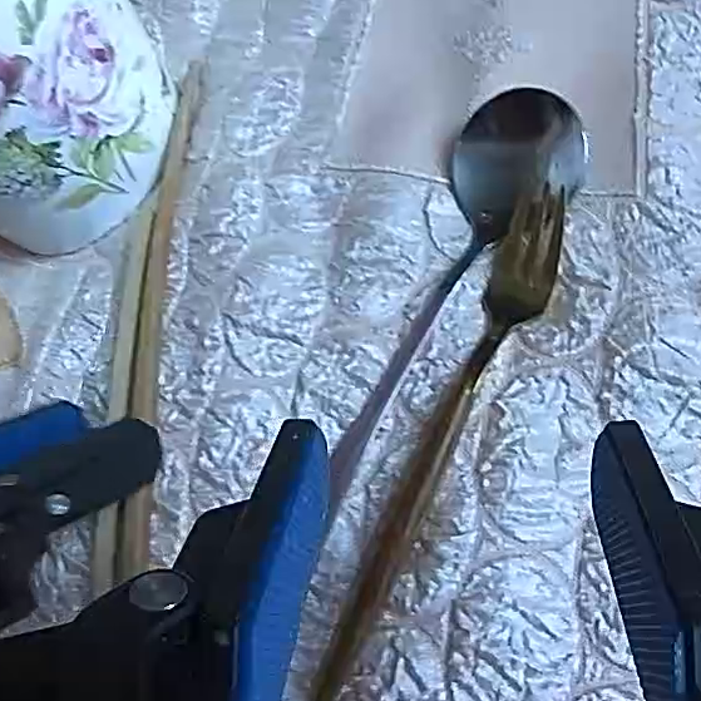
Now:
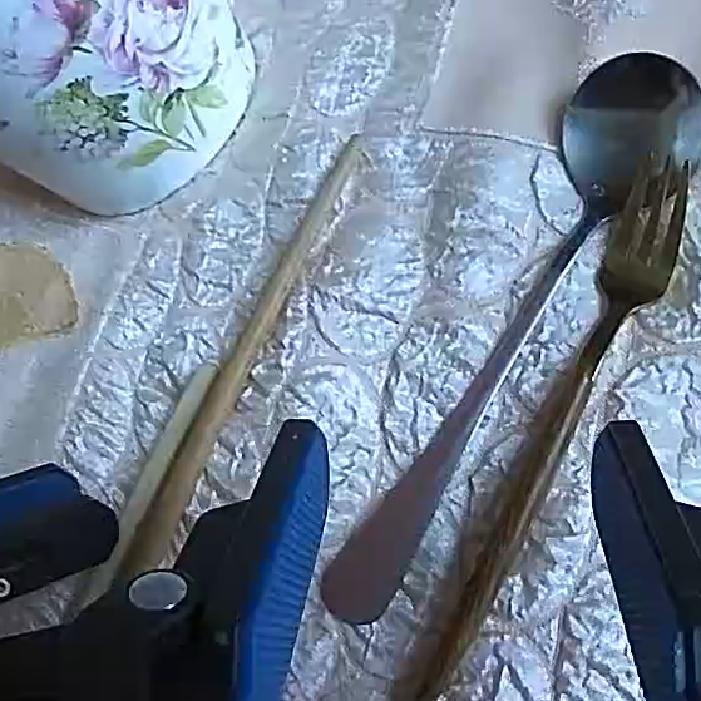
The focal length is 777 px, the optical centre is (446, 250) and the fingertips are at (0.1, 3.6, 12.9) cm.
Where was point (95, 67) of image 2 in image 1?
[29, 117]
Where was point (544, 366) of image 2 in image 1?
[433, 381]
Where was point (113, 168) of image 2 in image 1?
[51, 210]
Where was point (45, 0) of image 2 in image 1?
out of view
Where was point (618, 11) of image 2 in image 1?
[508, 49]
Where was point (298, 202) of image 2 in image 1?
[213, 236]
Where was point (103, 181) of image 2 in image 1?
[43, 222]
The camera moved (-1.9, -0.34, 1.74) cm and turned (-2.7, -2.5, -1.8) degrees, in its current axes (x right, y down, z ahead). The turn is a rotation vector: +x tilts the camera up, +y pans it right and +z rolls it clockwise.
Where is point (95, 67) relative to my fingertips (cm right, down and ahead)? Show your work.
Match in image 1: (29, 117)
Lens distortion: too large to triangulate
Estimated depth ≈ 19.7 cm
Right of the camera ≈ -9.8 cm
Down from the camera ≈ -5.1 cm
From the fingertips = (right, down, depth) − fingertips = (-9.8, -5.1, 19.7) − (0.1, 3.6, 12.9) = (-9.9, -8.7, 6.8) cm
If I closed now, would that point be between the fingertips? no
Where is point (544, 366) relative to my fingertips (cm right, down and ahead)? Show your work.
Match in image 1: (433, 381)
Lens distortion: small
Corrected for the turn = (433, 381) rotated by (2.7, 2.5, 1.8) degrees = (463, 344)
Parallax in x = 463 − 544 = -81 px
Pixels from centre = 463 − 446 = 17 px
Depth = (focal length × move right − pixels from centre × move ahead) ÷ parallax = (777 × (-1.9) − 17 × 1.74) ÷ (-81) = (-1476.3 − 29.58) ÷ (-81) = -1505.88 ÷ (-81) = 18.6 cm
Right of the camera = (x − centre x) × depth ÷ focal length = (544 − 446) × 18.6 ÷ 777 = 2.3 cm
Down from the camera = (y − centre y) × depth ÷ focal length = (366 − 250) × 18.6 ÷ 777 = 2.8 cm
From the fingertips = (right, down, depth) − fingertips = (2.3, 2.8, 18.6) − (0.1, 3.6, 12.9) = (2.2, -0.8, 5.7) cm
If I closed now, would that point be between the fingertips? no
